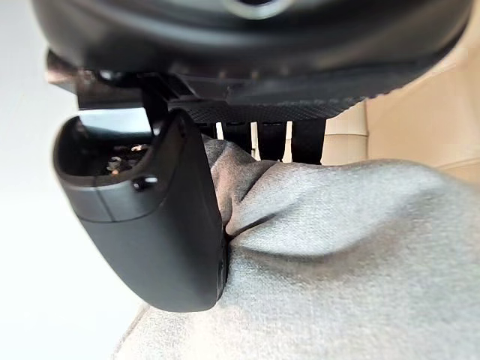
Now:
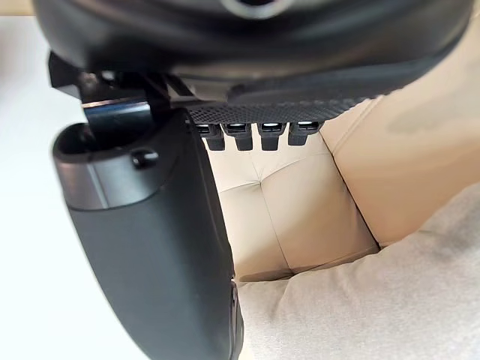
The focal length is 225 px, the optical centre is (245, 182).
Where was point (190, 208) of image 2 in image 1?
on the gripper
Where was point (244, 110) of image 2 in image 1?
on the gripper
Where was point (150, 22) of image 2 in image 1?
on the gripper
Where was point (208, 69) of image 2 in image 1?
on the gripper
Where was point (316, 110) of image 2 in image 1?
on the gripper
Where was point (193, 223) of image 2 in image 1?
on the gripper
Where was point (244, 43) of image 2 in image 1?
on the gripper
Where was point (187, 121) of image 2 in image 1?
on the gripper
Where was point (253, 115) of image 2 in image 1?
on the gripper
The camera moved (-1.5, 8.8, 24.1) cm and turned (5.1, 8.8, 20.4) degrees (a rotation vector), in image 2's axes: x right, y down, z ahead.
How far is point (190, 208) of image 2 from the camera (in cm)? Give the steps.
Match in image 1: it moves with the camera, so can't triangulate
Estimated depth ≈ 6.1 cm
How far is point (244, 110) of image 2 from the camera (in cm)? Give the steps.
Match in image 1: it moves with the camera, so can't triangulate
Estimated depth ≈ 7.6 cm
